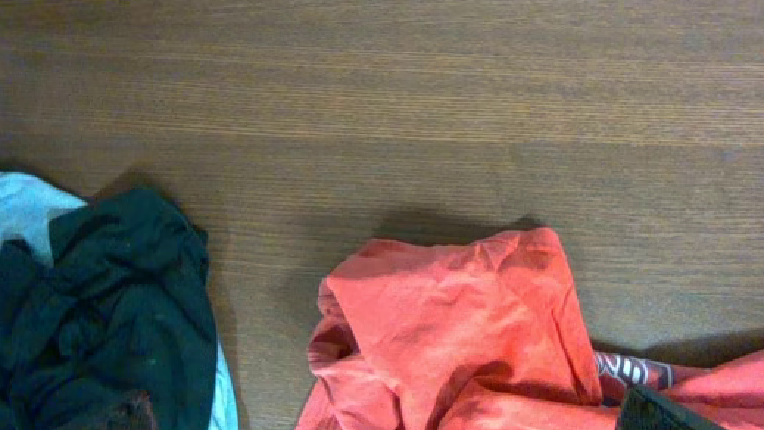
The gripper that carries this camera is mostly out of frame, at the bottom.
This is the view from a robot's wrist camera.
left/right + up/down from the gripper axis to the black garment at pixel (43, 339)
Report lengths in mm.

Aligning the claw with the black garment at pixel (43, 339) in the tool frame takes 236 mm left and 128 mm down.

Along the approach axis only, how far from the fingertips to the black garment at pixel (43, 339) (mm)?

Along the gripper's pointing direction, the black garment at pixel (43, 339) lies ahead of the fingertips by 189 mm.

